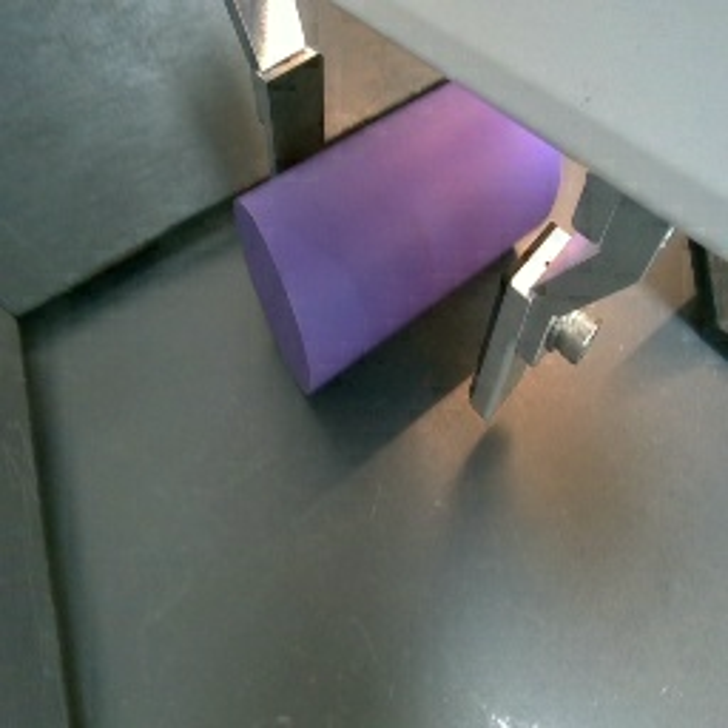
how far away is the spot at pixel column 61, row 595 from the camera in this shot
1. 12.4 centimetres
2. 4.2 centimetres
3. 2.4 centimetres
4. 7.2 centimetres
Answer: 1.
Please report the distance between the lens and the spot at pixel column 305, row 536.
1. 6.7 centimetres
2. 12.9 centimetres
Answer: 2.
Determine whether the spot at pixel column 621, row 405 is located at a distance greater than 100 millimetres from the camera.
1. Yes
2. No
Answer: 1.
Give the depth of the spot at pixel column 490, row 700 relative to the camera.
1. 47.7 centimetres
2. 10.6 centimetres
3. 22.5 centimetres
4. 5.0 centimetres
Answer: 2.
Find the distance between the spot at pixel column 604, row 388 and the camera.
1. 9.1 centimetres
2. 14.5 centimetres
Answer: 2.
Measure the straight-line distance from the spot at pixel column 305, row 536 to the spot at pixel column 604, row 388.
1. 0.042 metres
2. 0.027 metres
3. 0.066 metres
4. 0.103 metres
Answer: 4.
